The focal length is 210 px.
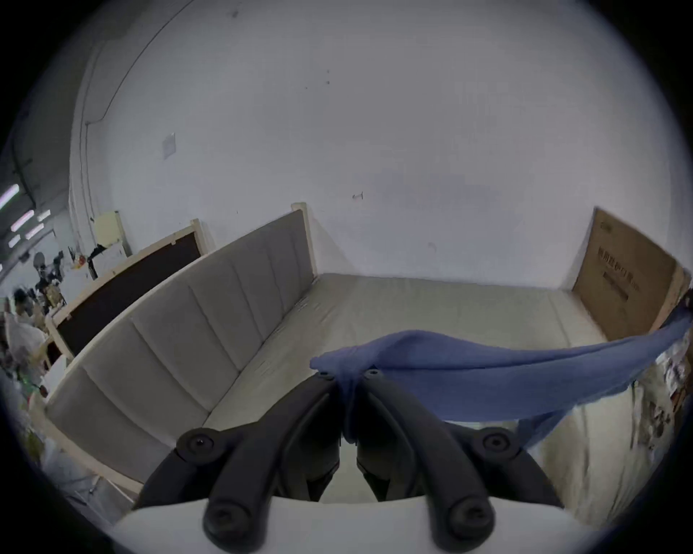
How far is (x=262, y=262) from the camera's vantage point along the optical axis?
2.163ft

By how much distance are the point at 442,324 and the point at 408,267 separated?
0.360 m

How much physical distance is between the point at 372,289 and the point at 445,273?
36.2 cm

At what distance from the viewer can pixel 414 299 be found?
2.658 feet

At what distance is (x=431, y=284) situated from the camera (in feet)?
2.938

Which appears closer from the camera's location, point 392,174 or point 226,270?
point 226,270

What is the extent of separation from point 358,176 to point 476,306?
0.723 metres

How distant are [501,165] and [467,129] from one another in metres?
0.200

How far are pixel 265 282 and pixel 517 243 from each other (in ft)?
3.540

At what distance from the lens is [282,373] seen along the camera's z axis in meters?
0.550

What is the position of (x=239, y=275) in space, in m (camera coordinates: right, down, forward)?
(-0.319, -0.007, 0.561)

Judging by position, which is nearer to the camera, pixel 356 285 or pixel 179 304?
pixel 179 304

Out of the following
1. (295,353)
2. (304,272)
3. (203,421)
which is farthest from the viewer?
(304,272)

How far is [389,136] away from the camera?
0.683 meters

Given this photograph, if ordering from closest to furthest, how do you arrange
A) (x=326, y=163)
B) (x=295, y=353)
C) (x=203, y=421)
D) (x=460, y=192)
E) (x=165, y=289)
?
(x=165, y=289) < (x=203, y=421) < (x=295, y=353) < (x=460, y=192) < (x=326, y=163)

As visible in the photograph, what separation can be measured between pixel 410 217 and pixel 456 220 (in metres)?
0.202

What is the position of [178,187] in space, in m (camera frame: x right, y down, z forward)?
(-1.244, -0.673, 1.079)

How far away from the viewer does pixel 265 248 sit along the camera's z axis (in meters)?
0.669

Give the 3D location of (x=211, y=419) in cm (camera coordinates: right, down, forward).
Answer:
(-37.7, 39.4, 39.9)

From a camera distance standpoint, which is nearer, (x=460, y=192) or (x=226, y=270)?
(x=226, y=270)

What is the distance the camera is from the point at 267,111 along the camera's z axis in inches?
28.50

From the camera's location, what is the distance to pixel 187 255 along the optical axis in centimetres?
111.8

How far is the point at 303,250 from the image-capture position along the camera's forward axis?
0.926 m
